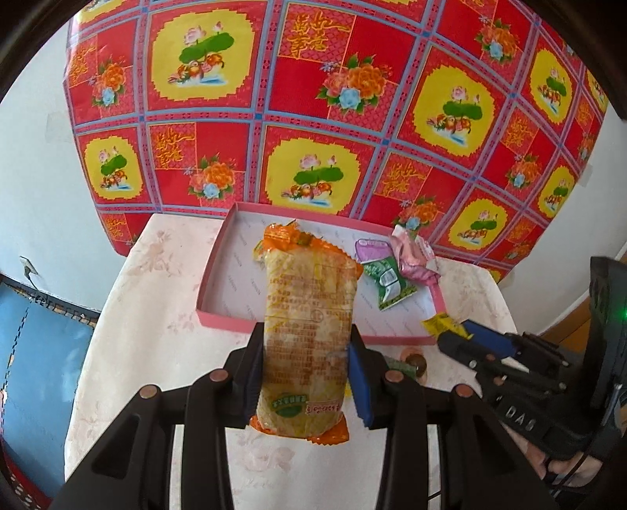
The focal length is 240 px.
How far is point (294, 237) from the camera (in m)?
0.112
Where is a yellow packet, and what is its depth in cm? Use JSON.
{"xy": [441, 323], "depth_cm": 16.5}
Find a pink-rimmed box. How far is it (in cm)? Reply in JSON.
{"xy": [231, 294], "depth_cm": 25.3}
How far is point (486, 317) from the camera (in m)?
0.297
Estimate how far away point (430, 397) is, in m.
0.065
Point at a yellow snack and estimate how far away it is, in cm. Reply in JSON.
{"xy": [312, 277], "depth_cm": 10.6}
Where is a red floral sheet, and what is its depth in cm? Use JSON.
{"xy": [451, 121], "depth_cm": 20.6}
